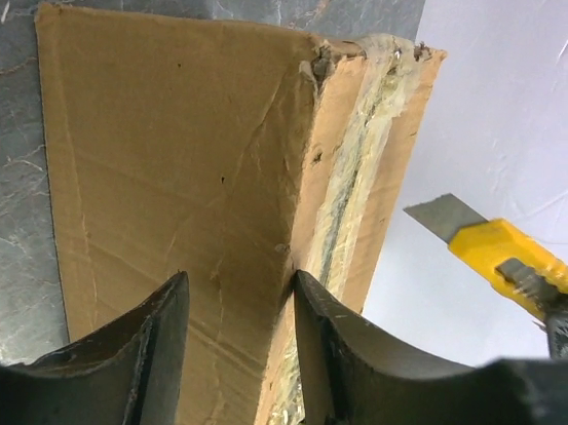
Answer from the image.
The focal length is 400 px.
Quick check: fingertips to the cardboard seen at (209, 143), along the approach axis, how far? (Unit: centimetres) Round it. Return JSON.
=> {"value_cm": 2}
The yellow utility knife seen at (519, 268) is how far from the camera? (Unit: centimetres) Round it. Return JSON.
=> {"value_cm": 14}
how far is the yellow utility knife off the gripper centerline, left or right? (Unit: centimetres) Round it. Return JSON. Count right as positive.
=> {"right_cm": 10}
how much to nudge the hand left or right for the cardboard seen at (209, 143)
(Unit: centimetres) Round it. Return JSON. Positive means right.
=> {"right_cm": -1}
